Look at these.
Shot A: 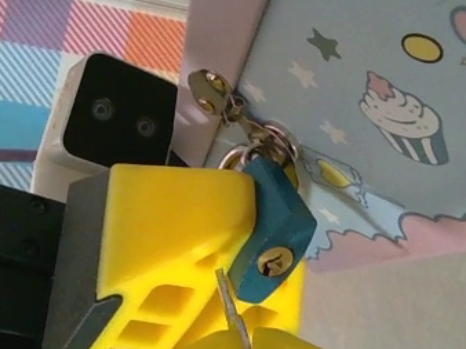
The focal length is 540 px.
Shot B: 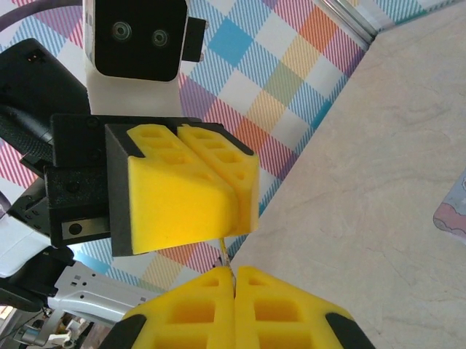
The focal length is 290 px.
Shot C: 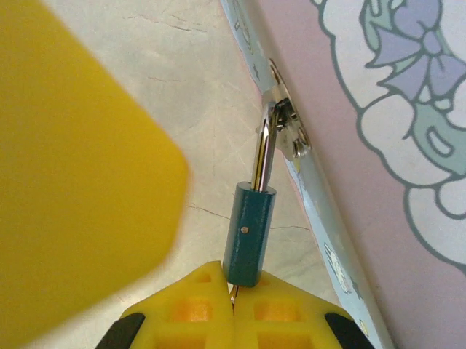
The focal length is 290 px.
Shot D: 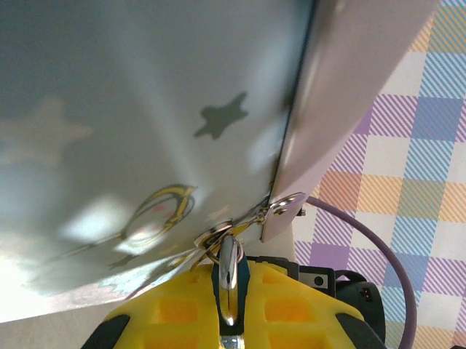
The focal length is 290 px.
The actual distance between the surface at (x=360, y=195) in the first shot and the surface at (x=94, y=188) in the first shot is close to 69 mm.
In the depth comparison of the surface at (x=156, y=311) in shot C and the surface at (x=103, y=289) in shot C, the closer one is the surface at (x=156, y=311) in shot C.
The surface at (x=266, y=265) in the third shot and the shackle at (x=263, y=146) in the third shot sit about 72 mm from each other.
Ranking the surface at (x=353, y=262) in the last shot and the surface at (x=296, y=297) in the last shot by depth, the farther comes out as the surface at (x=353, y=262) in the last shot.
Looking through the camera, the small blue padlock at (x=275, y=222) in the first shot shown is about 116 mm away.
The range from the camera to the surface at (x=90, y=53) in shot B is 134 mm.
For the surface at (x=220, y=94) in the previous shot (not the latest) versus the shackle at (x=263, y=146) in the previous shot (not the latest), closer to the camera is the shackle at (x=263, y=146) in the previous shot (not the latest).
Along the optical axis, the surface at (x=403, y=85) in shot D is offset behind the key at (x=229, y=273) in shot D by 531 mm.
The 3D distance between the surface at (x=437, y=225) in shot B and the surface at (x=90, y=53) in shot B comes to 312 mm.
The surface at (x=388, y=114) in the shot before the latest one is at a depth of 55 mm.
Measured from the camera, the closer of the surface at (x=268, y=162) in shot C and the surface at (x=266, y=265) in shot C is the surface at (x=268, y=162) in shot C.
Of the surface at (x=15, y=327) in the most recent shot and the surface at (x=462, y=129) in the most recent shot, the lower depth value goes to the surface at (x=15, y=327) in the most recent shot.
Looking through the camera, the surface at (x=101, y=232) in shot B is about 153 mm away.
